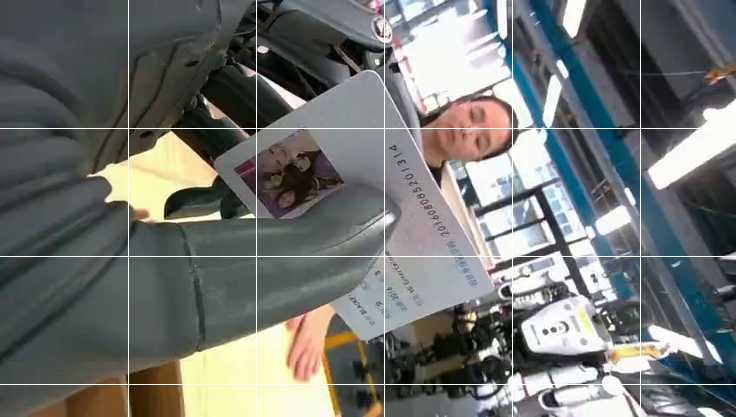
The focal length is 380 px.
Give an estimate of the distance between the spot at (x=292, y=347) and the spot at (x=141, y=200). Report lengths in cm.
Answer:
35.4 cm
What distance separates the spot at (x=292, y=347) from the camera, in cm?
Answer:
66.3 cm
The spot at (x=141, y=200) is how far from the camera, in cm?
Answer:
45.8 cm
